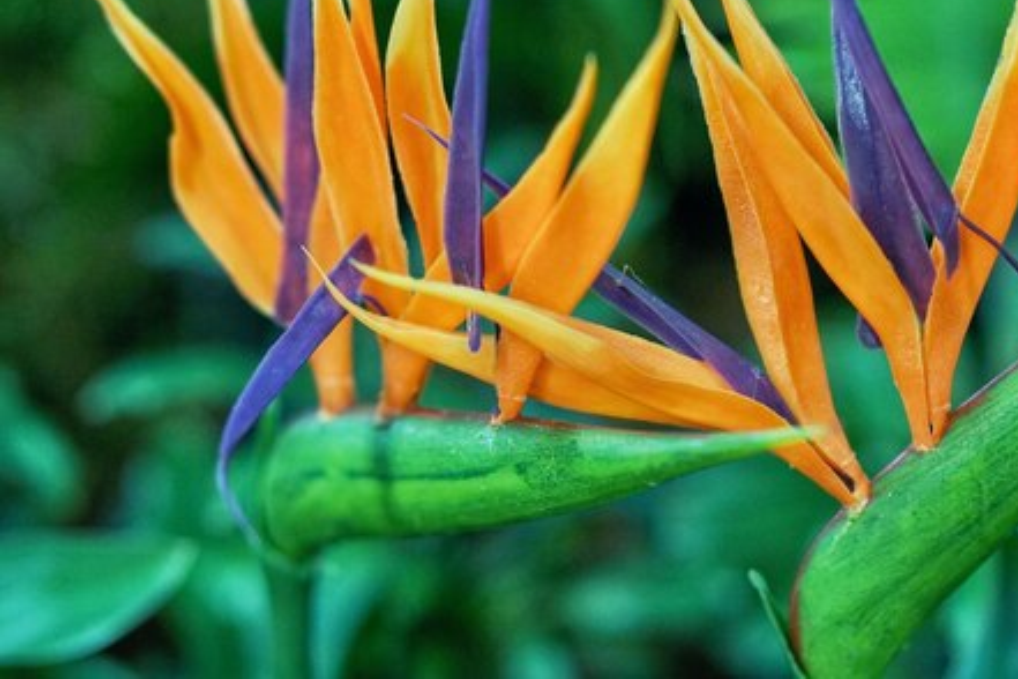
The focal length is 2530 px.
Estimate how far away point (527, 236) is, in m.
0.661
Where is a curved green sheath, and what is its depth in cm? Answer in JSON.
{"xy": [465, 474], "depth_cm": 65.4}
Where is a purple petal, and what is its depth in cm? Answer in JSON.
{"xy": [469, 128], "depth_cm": 63.0}
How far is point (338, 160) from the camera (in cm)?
66.7
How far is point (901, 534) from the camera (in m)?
0.635
